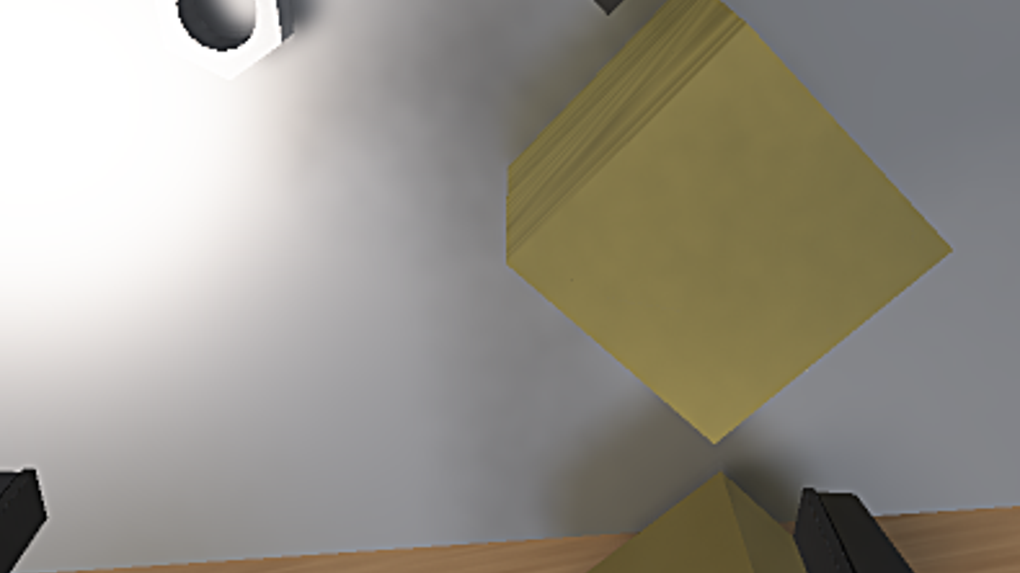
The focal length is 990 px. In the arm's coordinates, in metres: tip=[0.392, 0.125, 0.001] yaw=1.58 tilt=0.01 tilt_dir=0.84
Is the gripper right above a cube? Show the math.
Cube: at (708, 218)
Spot straight below the gripper: (451, 271)
Error right in the picture ≈ 0.039 m
Error up in the picture ≈ 0.029 m
Picture right, in the arm's axes = (cos(yaw), sin(yaw)) = (cos(1.58), sin(1.58)) = (-0.009, 1.000)
Picture up, in the arm's axes = (-sin(yaw), cos(yaw)) = (-1.000, -0.009)
Move = error right × picture right + error up × picture up = 0.039 × (-0.009, 1.000) + 0.029 × (-1.000, -0.009) = (-0.029, 0.039) m
Target = tip + move = (0.392, 0.125) + (-0.029, 0.039) = (0.363, 0.164) m
Distance to move = √((-0.029)² + 0.039²) = 0.049 m
Lined up (within 0.02 m)? 0.049 ≥ 0.02, so no
